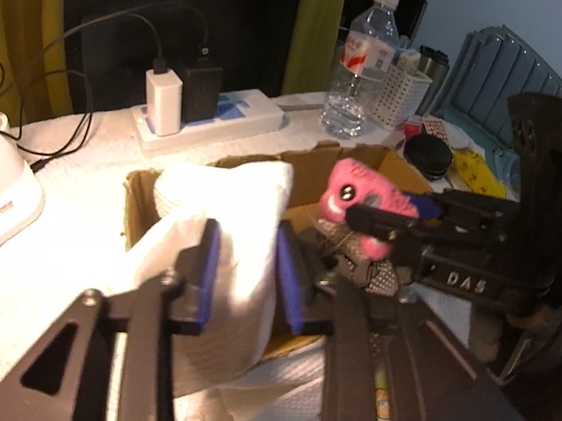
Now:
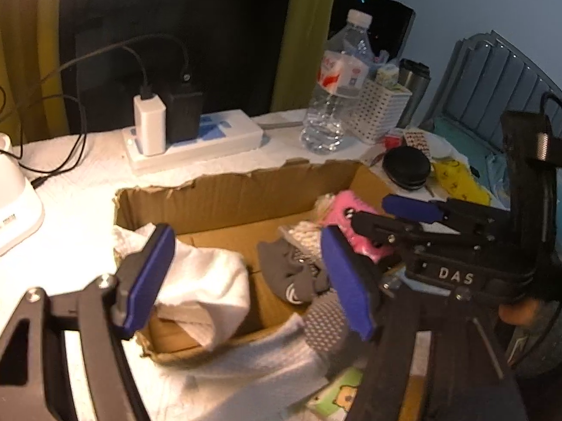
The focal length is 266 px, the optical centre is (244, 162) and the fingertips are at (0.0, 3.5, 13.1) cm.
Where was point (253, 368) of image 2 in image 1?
[288, 378]
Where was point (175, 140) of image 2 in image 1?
[190, 119]
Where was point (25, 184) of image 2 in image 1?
[24, 167]
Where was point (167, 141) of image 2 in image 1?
[182, 120]
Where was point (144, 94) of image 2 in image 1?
[158, 67]
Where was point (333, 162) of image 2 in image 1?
[363, 146]
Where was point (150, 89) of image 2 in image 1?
[165, 63]
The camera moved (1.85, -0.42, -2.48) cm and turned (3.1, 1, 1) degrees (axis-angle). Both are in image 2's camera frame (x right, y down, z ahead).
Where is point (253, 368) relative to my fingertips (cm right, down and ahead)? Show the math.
Same point in image 1: (288, 378)
Lens distortion: too large to triangulate
Depth by eye ≈ 12.1 cm
Right of the camera ≈ 0.5 cm
Down from the camera ≈ 12.1 cm
Offset = (right, down, depth) - fingertips = (0.5, 12.1, 12.1) - (0.0, 3.5, 13.1) = (0.5, 8.6, -1.0) cm
Would closing now pinch that exact spot? no
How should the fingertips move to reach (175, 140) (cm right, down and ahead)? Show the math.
Same point in image 1: (190, 119)
Lens distortion: too large to triangulate
Depth by eye ≈ 31.0 cm
Right of the camera ≈ -8.3 cm
Down from the camera ≈ -2.7 cm
Offset = (right, down, depth) - fingertips = (-8.3, -2.7, 31.0) - (0.0, 3.5, 13.1) = (-8.3, -6.2, 17.9) cm
Would closing now pinch that exact spot? no
